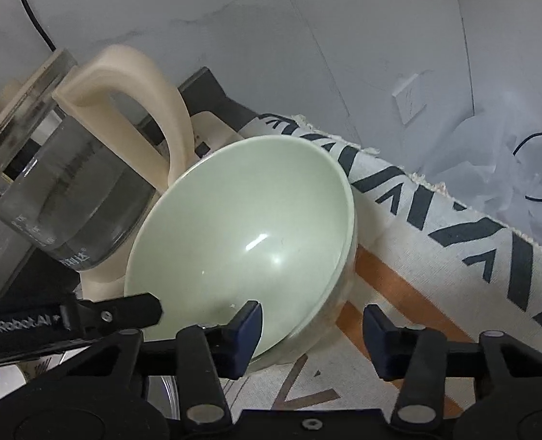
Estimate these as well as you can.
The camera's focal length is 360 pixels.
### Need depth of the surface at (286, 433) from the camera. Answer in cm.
That's 5.2 cm.

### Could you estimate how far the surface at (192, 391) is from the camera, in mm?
It's 64 mm away.

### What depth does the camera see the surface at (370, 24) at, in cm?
Roughly 53.4 cm from the viewpoint.

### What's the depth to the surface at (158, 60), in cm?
Around 40.0 cm.

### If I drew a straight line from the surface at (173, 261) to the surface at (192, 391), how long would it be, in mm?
Around 160 mm, point to point.

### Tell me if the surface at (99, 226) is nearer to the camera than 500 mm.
Yes

